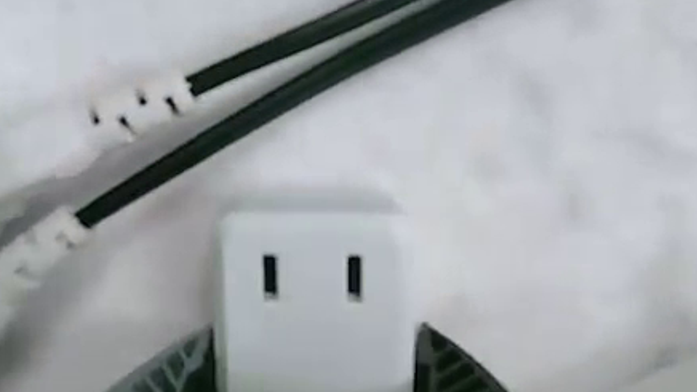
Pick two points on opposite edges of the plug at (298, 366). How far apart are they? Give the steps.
Physical size ≈ 2.9 cm
Opposite edges: (220, 364), (413, 370)
Apparent size = sqrt((413 - 220)^2 + (370 - 364)^2) = 193 px
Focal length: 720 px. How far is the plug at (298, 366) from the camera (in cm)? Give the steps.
Distance = focal length * physical size / apparent size = 720 * 2.9 / 193 = 10.8 cm
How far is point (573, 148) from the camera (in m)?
0.114
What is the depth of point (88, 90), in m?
0.117
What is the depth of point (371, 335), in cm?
10.4
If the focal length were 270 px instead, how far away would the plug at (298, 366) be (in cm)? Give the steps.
Distance = focal length * physical size / apparent size = 270 * 2.9 / 193 = 4.1 cm
